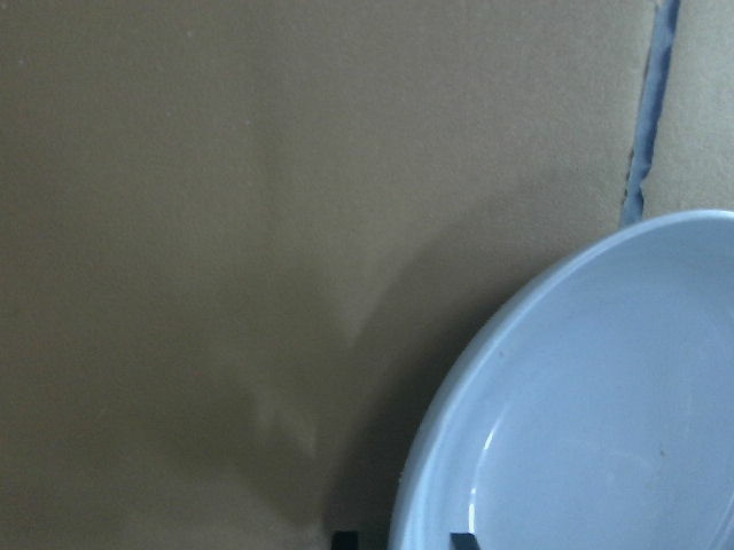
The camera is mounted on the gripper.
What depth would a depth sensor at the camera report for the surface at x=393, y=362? 159 mm
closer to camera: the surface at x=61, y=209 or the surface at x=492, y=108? The surface at x=61, y=209
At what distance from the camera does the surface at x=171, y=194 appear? 129 mm
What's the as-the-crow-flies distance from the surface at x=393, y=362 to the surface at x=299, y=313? 33 mm
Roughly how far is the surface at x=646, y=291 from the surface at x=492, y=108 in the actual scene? 84 mm
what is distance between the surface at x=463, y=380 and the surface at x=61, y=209 106 mm
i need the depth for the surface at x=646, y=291 183 mm
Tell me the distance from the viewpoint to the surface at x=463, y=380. 140 mm
